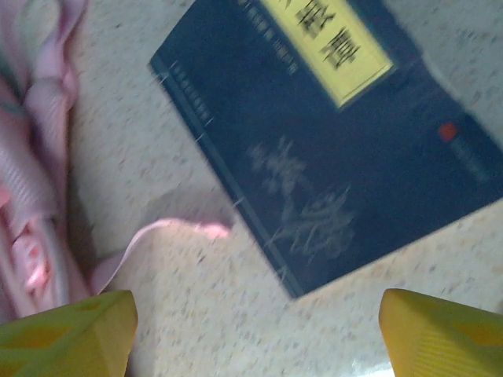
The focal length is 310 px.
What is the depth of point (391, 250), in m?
0.157
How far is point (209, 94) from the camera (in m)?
0.194
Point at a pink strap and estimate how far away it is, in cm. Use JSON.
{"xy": [212, 229], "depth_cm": 20.8}
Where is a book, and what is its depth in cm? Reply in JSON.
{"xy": [338, 133], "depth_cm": 16.4}
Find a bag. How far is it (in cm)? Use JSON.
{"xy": [31, 157], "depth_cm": 21.7}
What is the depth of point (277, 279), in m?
0.195
